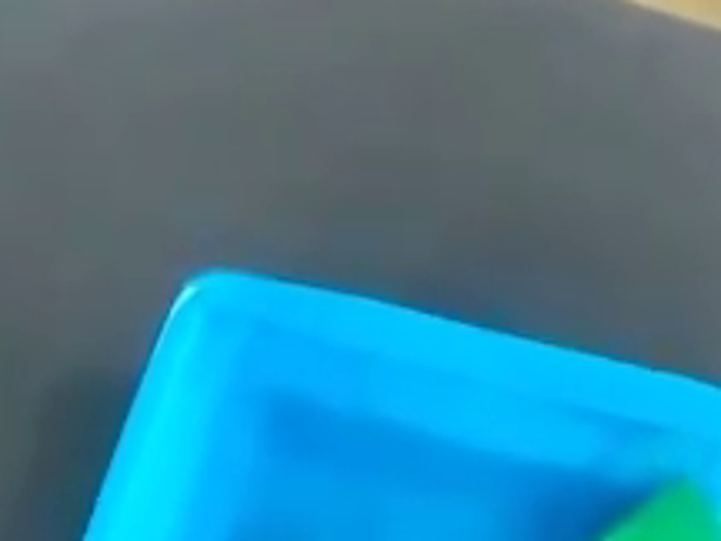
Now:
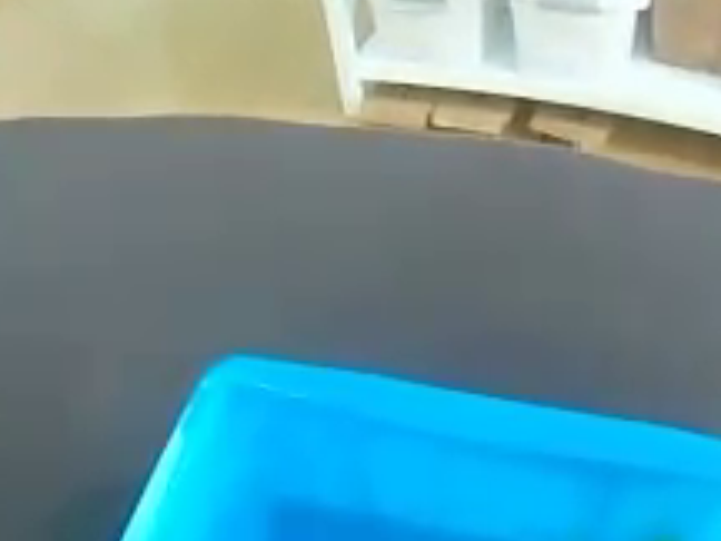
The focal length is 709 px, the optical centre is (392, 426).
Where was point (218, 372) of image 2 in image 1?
[202, 282]
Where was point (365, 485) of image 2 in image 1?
[363, 400]
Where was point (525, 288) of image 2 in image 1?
[543, 157]
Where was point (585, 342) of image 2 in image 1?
[607, 225]
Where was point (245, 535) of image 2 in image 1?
[235, 446]
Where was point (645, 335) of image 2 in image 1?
[673, 222]
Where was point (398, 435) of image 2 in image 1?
[400, 369]
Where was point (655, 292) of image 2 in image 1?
[687, 171]
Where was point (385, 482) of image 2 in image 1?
[384, 400]
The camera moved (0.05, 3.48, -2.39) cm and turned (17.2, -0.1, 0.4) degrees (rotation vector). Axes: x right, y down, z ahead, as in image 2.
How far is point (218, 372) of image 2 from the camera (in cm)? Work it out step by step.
In image 1: (202, 282)
Lens distortion: too large to triangulate
Estimated depth ≈ 19.5 cm
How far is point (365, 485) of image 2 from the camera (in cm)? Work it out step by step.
In image 1: (363, 400)
Lens distortion: small
Corrected for the turn = (363, 400) rotated by (-17.2, 0.1, -0.4) degrees = (364, 618)
Disparity in y = 618 - 485 = 133 px
Pixels from centre = 618 - 426 = 192 px
Depth = (focal length * move down - pixels from centre * move ahead) / disparity = (709 * 3.48 - 192 * (-2.39)) / 133 = (2467.32 - (-458.88)) / 133 = 2926.2 / 133 = 22.0 cm
